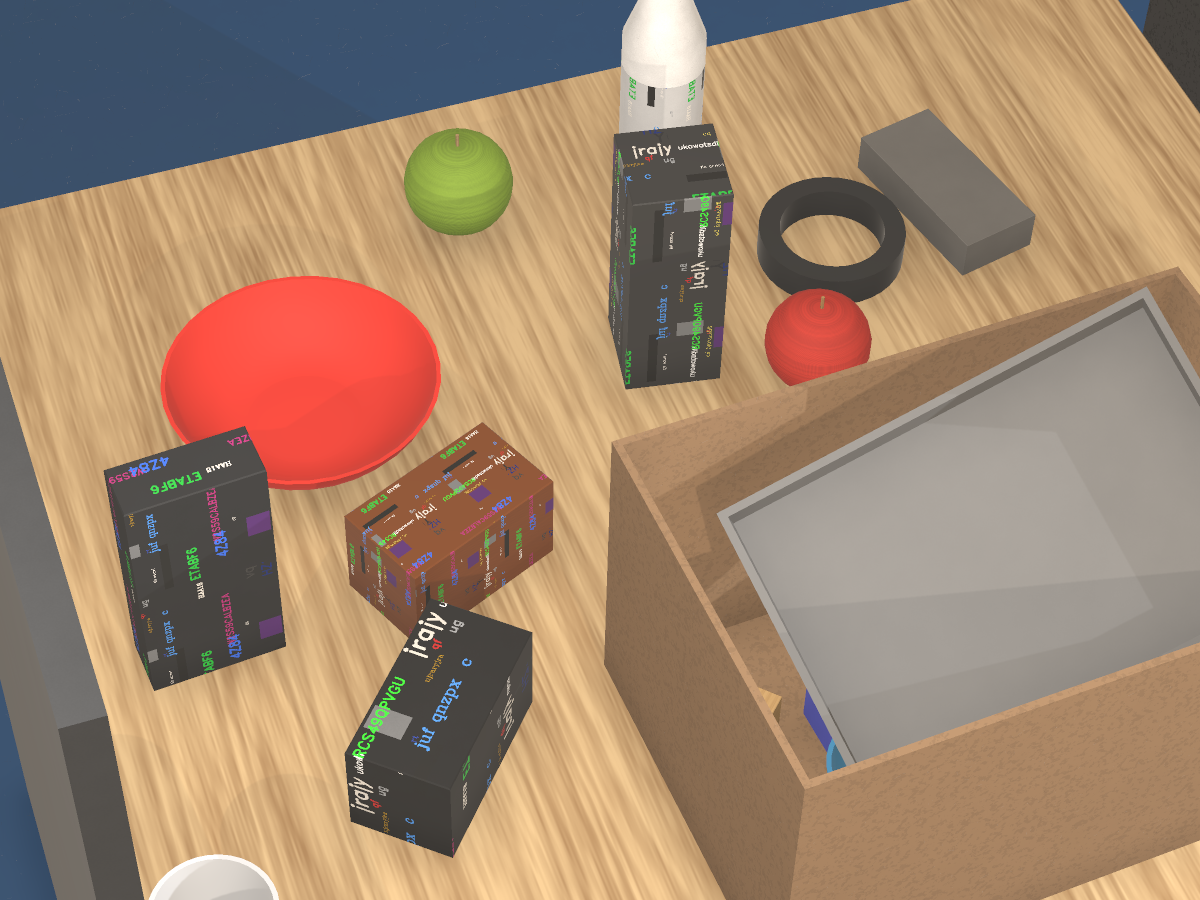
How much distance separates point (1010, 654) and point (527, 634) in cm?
29.7

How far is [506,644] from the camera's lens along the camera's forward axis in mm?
1717

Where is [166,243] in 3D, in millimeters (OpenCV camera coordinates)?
(-314, -150, 2038)

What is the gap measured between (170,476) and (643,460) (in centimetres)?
28.1

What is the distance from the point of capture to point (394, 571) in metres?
1.770

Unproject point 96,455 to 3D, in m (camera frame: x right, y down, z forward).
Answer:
(-0.342, 0.004, 1.907)

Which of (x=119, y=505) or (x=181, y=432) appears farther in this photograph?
(x=181, y=432)

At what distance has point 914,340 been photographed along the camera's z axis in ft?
6.527

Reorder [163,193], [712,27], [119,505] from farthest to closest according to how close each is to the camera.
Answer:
[712,27]
[163,193]
[119,505]

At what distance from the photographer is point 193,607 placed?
1736 mm

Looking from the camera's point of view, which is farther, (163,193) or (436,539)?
(163,193)

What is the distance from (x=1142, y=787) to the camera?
64.52 inches

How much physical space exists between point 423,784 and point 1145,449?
1.531 ft

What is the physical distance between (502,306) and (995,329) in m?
0.436

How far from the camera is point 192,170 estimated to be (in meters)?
2.087

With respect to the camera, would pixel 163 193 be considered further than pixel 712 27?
No

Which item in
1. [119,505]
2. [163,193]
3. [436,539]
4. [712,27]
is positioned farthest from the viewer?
[712,27]

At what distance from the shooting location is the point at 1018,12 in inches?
87.40

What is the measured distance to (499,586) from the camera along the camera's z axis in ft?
6.025

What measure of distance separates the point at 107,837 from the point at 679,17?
0.941 meters

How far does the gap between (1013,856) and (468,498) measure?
1.363 feet

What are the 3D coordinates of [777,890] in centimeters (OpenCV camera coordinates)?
(10.0, 24.8, 158.2)

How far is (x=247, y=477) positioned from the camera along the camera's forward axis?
1668 mm
